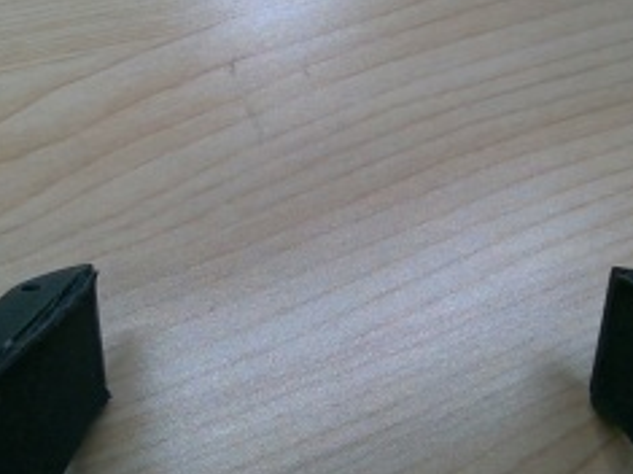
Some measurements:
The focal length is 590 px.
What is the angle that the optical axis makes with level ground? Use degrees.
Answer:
60 degrees
